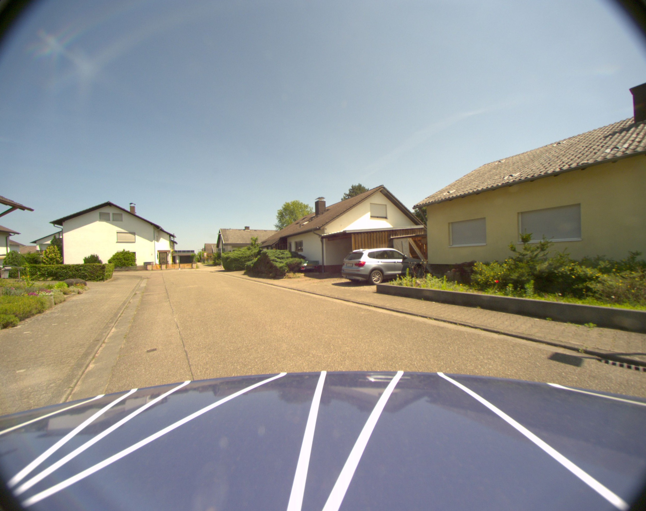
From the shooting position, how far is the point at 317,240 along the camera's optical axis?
1746 centimetres

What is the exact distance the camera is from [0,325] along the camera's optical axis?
5.07 meters

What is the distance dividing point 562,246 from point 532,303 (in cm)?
362

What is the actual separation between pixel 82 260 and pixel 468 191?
42909 mm

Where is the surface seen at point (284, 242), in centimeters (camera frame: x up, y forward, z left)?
(172, 2481, 433)

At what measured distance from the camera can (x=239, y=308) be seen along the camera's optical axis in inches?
286

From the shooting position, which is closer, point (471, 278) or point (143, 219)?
point (471, 278)

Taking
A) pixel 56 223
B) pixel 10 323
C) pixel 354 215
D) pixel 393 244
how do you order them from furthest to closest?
1. pixel 56 223
2. pixel 354 215
3. pixel 393 244
4. pixel 10 323

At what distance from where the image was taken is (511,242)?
9021mm

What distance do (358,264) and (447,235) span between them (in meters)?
4.94

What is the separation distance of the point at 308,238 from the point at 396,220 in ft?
25.7

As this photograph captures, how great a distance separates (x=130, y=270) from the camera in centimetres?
2965

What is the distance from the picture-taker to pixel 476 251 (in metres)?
10.2

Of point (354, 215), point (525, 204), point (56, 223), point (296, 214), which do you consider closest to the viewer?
point (525, 204)

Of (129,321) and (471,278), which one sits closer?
(129,321)

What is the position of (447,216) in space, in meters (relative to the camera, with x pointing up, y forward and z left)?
(2.06, 11.26, -6.11)

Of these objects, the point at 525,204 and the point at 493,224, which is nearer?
the point at 525,204

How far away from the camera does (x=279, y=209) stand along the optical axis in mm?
72366

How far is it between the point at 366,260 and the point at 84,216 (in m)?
39.1

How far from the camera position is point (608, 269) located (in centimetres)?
604

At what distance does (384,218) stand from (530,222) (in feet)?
37.0

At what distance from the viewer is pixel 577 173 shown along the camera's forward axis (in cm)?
688

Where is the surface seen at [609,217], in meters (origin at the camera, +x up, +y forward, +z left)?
(1.21, 6.85, -8.62)
